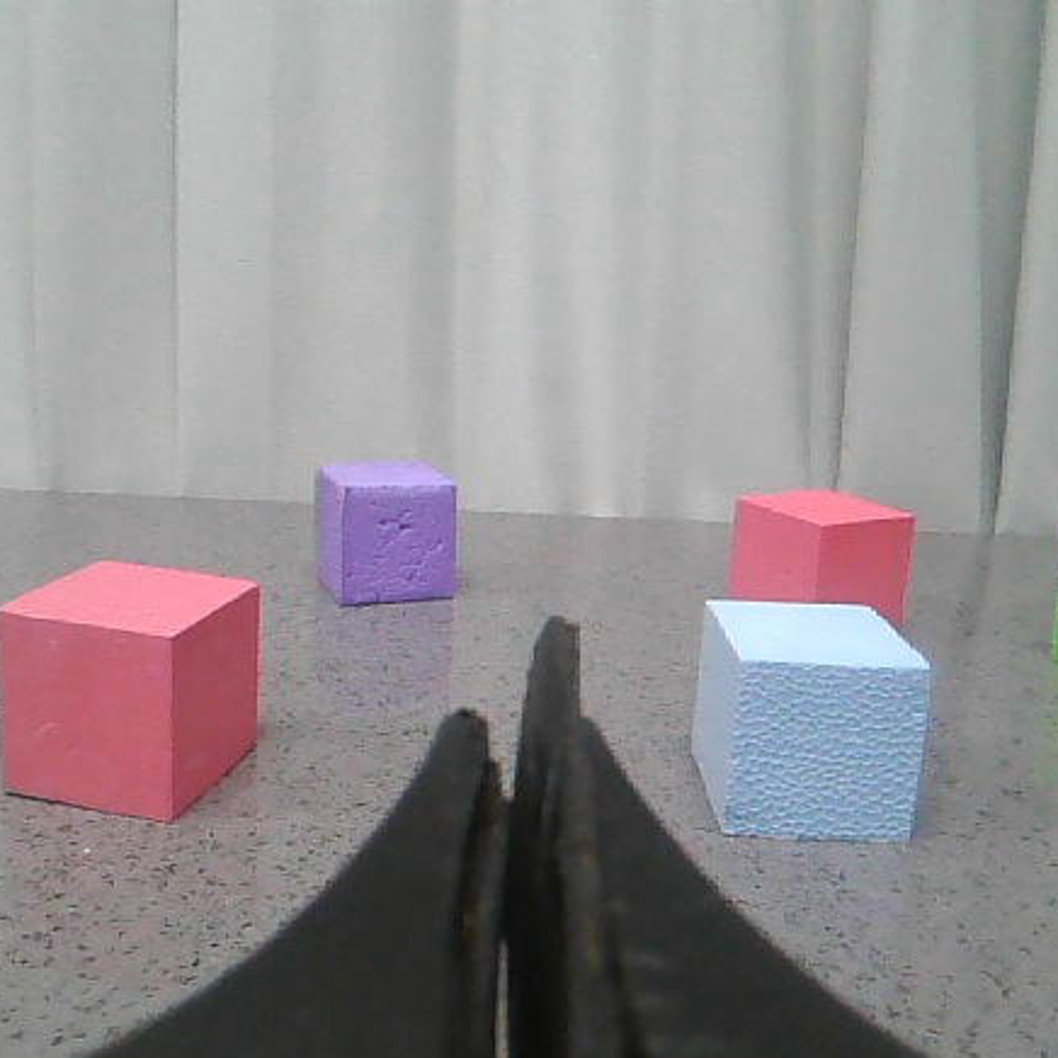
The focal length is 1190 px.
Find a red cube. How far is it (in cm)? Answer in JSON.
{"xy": [129, 687], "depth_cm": 36.1}
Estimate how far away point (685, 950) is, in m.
0.076
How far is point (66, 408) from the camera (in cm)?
78.8
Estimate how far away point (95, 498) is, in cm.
78.3
